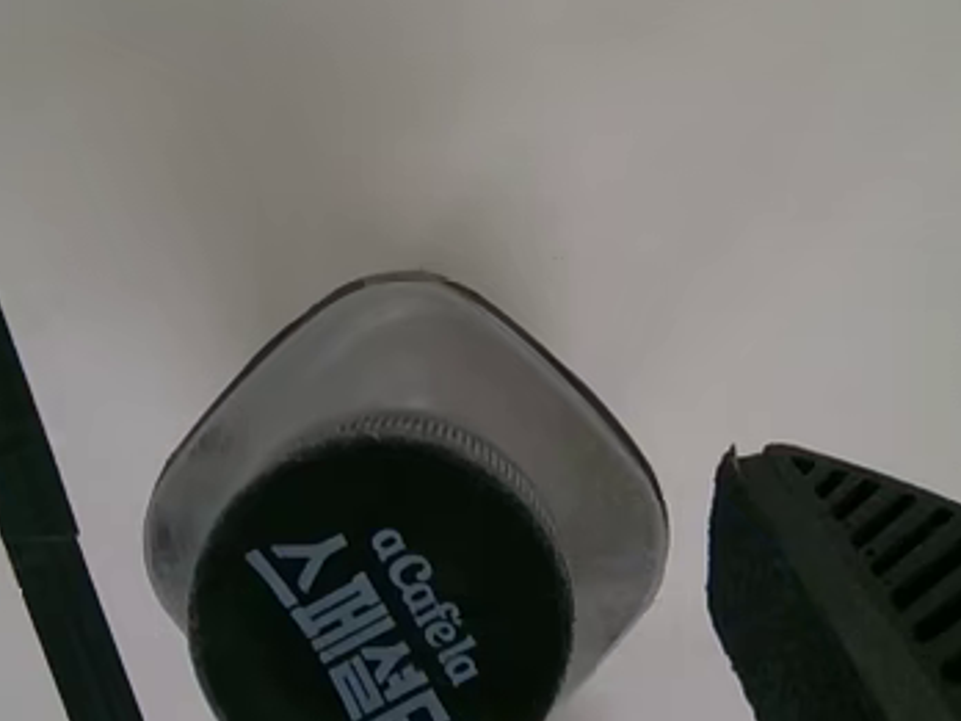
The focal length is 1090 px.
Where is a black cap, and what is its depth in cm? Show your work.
Location: (379, 620)
Edges: (212, 706), (548, 538)
Size in the image = √((548 − 212)² + (706 − 538)²) = 376 px
Physical size ≈ 3.8 cm
Distance = focal length × physical size ÷ size in the image = 1090 × 3.8 ÷ 376 = 11.0 cm
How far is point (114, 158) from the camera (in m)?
0.271
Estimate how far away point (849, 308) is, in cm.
26.7
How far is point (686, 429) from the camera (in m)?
0.270
